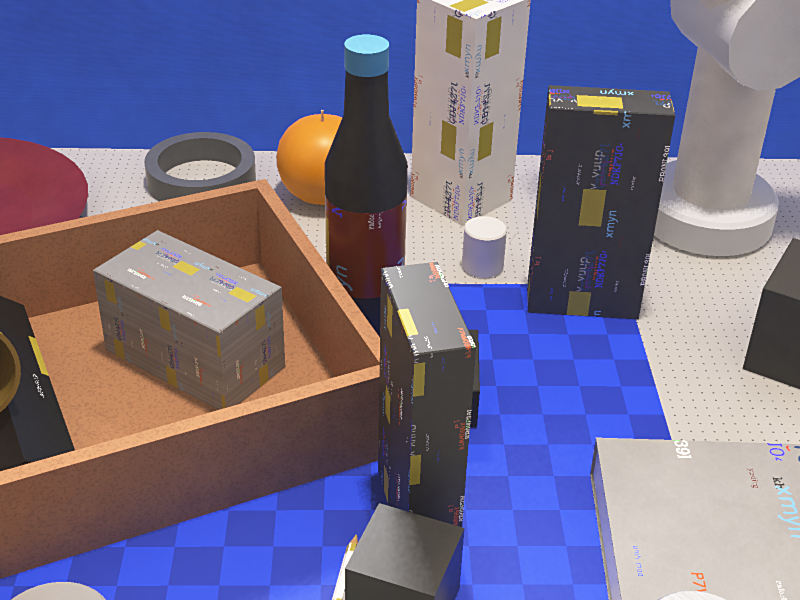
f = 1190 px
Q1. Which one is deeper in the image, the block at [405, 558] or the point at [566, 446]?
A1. the point at [566, 446]

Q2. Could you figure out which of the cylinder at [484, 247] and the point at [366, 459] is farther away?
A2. the cylinder at [484, 247]

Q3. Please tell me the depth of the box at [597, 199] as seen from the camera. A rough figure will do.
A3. about 88 centimeters

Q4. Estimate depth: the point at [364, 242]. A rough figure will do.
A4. about 86 centimeters

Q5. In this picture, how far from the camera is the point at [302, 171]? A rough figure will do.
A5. about 102 centimeters

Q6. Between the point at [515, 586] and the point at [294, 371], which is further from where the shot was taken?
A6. the point at [294, 371]

